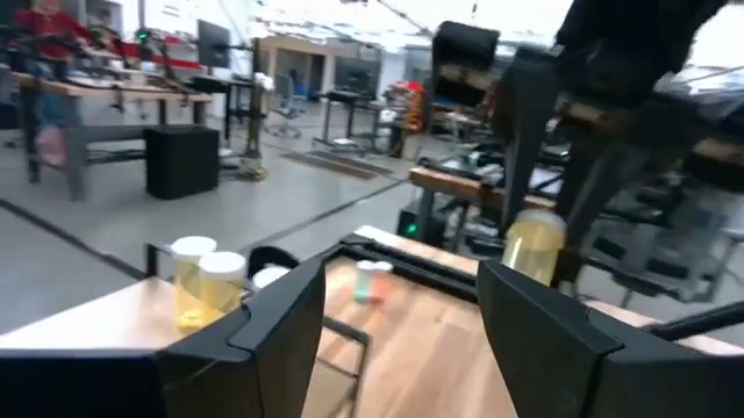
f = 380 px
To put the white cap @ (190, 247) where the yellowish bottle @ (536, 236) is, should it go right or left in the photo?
right
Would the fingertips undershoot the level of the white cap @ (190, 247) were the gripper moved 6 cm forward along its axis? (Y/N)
Y
